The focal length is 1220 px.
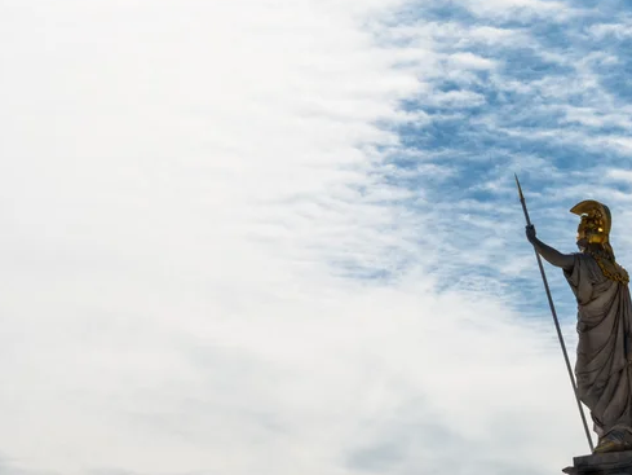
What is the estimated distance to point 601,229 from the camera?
79.8 ft

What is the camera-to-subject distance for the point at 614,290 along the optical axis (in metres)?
23.7

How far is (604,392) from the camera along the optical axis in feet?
76.5

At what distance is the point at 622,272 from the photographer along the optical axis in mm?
23948

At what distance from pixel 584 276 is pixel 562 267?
1.58 feet

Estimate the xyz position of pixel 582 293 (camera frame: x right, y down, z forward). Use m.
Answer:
(5.19, 1.08, 23.76)

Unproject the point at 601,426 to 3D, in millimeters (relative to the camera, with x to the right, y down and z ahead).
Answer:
(5441, 3595, 23201)

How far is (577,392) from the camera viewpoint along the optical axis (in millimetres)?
23725

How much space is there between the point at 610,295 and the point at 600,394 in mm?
1916

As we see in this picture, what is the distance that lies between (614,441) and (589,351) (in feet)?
6.33

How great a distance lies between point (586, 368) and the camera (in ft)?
77.5

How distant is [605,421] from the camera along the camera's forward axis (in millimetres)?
23122

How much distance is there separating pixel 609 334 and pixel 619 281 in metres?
1.07

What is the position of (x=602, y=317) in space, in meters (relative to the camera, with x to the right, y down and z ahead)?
(5.59, 1.56, 23.75)

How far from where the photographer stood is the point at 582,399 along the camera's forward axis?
23.7 metres

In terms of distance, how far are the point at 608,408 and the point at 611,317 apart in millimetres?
1768

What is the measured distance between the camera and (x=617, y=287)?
23731 millimetres
